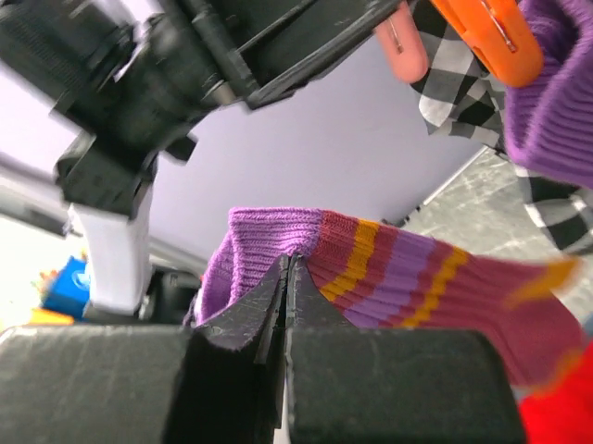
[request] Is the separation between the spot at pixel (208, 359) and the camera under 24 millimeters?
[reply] no
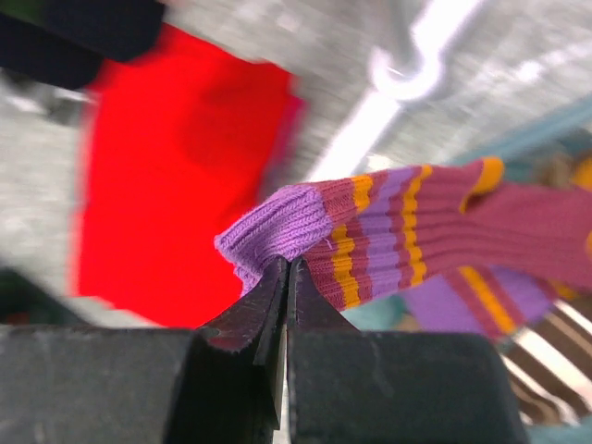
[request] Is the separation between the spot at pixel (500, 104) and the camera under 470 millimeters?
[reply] yes
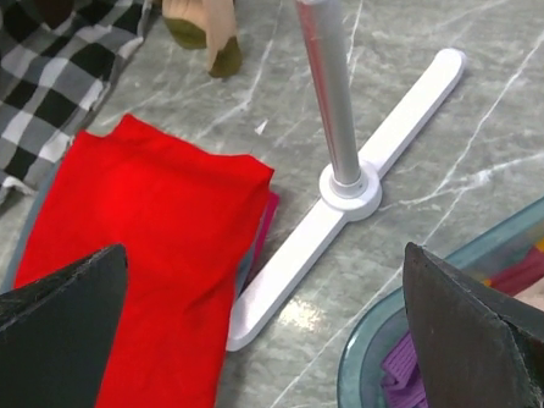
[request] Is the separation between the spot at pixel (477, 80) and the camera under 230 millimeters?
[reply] no
